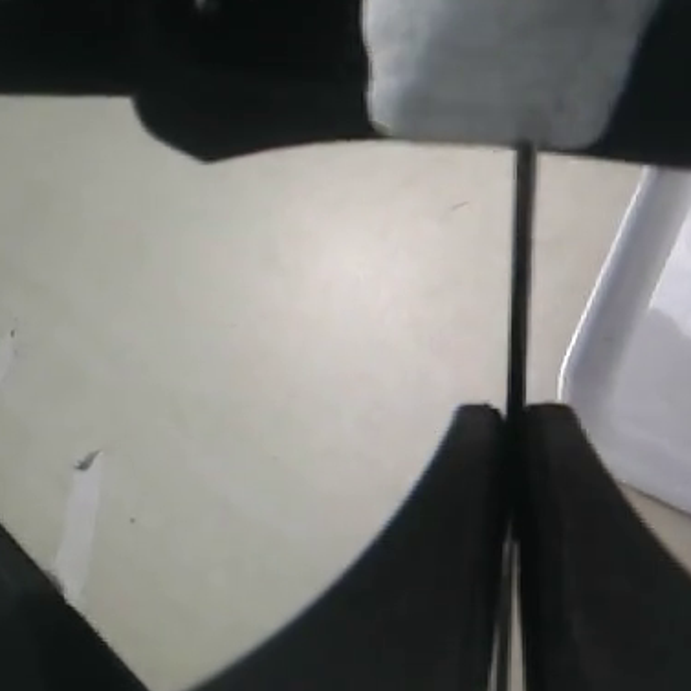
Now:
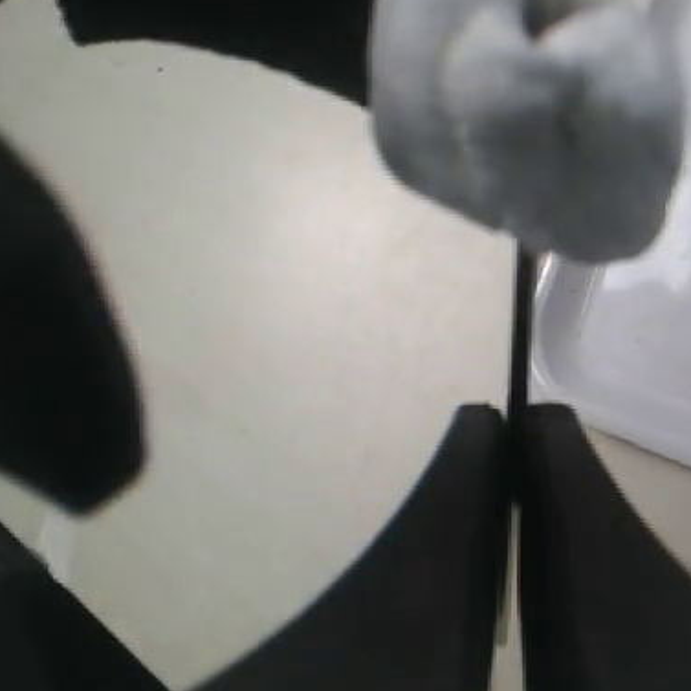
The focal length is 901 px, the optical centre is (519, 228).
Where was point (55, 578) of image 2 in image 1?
[69, 601]
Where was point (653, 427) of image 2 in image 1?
[680, 485]
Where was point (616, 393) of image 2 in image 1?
[645, 449]
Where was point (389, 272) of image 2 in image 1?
[424, 316]
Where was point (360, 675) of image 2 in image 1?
on the gripper
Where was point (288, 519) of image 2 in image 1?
[309, 555]
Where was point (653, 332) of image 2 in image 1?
[683, 392]
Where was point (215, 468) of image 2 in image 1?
[238, 499]
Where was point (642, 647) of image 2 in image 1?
on the gripper
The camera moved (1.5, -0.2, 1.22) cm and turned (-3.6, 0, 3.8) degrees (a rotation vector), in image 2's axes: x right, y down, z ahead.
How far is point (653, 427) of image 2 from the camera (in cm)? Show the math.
Same point in image 1: (680, 485)
Lens distortion: small
Corrected for the turn = (680, 485) rotated by (3.6, 0, -3.8) degrees = (692, 414)
Parallax in x = 692 - 653 = 39 px
Pixels from centre = 692 - 519 = 173 px
Depth = (focal length * move right - pixels from centre * move ahead) / parallax = (901 * 1.5 - 173 * 1.22) / 39 = (1351.5 - 211.06) / 39 = 1140.44 / 39 = 29.2 cm
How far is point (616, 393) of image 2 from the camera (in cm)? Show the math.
Same point in image 1: (645, 449)
Lens distortion: small
Corrected for the turn = (645, 449) rotated by (3.6, 0, -3.8) degrees = (656, 381)
Parallax in x = 656 - 616 = 40 px
Pixels from centre = 656 - 519 = 137 px
Depth = (focal length * move right - pixels from centre * move ahead) / parallax = (901 * 1.5 - 137 * 1.22) / 40 = (1351.5 - 167.14) / 40 = 1184.36 / 40 = 29.6 cm
